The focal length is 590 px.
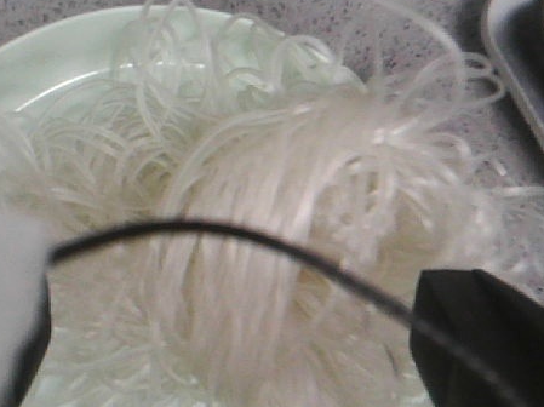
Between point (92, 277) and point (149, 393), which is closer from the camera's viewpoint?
point (92, 277)

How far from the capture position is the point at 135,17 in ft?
0.644

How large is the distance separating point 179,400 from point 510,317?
11.6 cm

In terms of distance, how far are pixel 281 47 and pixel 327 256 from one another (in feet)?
0.312

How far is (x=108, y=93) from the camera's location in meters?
0.197

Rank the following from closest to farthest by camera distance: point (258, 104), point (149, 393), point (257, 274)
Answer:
point (257, 274) < point (149, 393) < point (258, 104)

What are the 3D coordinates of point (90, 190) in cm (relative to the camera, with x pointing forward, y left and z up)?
(18.1, 5.6, 0.4)

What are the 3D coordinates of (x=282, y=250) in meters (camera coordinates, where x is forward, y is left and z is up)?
(0.129, -0.002, -0.010)

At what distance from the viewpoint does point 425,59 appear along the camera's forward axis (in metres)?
0.244

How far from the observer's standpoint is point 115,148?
18.4cm

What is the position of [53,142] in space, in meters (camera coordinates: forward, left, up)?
(0.187, 0.070, 0.020)

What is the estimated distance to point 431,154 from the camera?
5.57 inches

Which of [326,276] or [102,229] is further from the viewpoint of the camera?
[102,229]

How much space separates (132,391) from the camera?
176 millimetres

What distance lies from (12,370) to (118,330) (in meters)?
0.057

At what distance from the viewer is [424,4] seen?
0.249 metres

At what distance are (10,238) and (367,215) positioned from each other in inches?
2.99

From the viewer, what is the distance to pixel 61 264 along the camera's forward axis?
0.461 feet

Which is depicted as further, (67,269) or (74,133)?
(74,133)

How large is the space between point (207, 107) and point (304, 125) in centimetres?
7.3

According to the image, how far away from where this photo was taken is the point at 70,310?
14.8 centimetres

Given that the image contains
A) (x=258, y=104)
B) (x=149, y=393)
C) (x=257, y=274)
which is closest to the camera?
(x=257, y=274)

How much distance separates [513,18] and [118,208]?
166 mm
